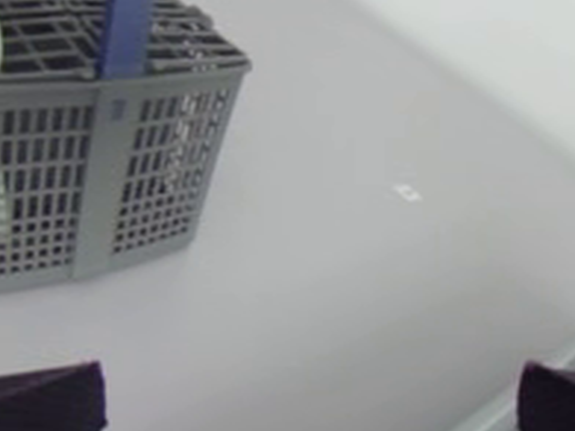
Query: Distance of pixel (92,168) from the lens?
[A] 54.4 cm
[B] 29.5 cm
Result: [B]
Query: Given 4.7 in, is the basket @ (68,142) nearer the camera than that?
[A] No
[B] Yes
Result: [A]
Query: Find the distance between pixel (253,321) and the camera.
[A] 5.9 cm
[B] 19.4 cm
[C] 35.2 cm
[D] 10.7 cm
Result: [C]
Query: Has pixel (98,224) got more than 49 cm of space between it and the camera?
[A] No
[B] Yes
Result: [A]
